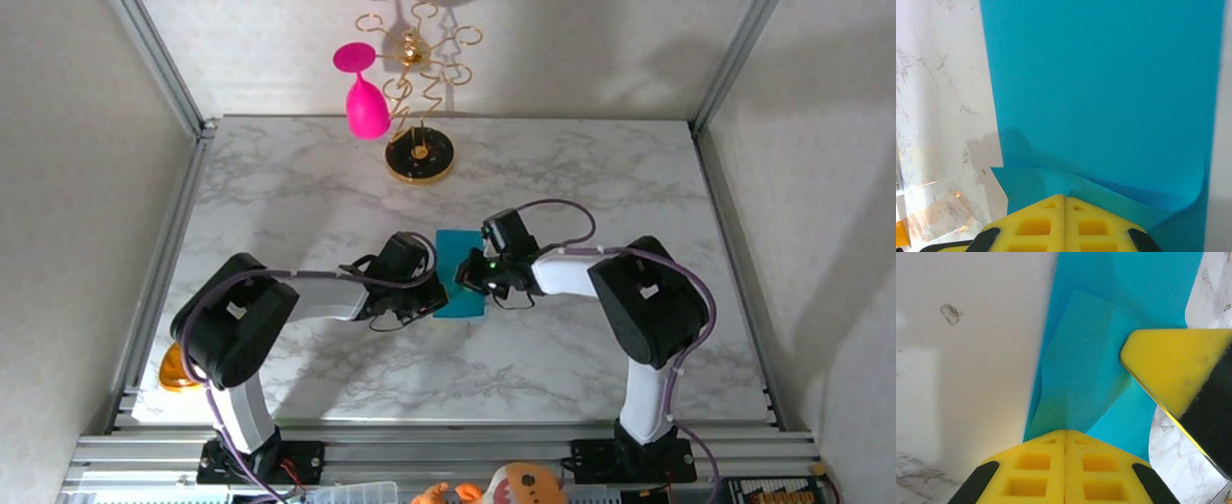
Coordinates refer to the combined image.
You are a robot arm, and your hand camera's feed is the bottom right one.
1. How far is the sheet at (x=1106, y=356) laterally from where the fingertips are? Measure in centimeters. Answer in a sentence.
The left-right offset of the sheet at (x=1106, y=356) with respect to the end effector is 1.8 cm right.
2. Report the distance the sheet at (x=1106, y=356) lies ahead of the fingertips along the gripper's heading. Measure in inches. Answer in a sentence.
The fingertips would come level with the sheet at (x=1106, y=356) after a forward move of 0.7 in.
